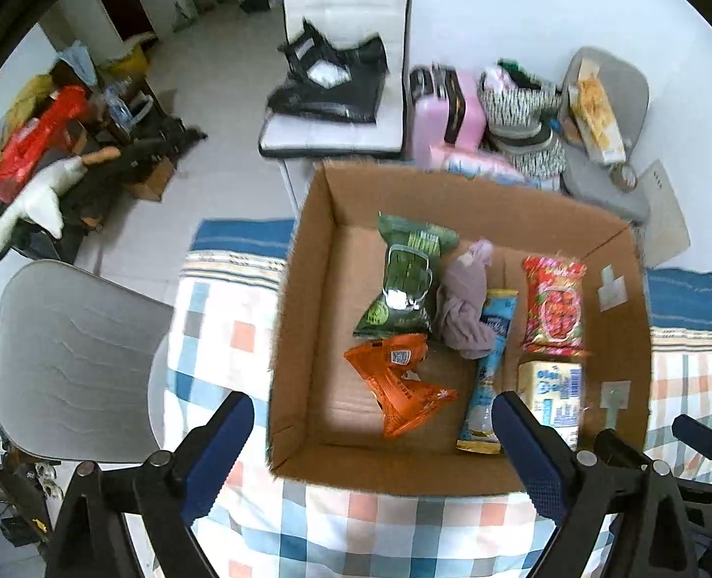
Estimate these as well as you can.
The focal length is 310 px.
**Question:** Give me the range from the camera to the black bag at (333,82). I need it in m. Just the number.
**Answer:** 0.749

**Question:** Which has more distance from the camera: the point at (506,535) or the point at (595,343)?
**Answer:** point at (595,343)

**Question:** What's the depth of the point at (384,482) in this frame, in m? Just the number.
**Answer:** 0.177

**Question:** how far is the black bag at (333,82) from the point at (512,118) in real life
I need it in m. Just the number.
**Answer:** 0.514

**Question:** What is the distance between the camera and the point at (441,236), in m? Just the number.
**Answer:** 0.279

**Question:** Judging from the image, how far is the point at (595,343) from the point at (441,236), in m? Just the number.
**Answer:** 0.218

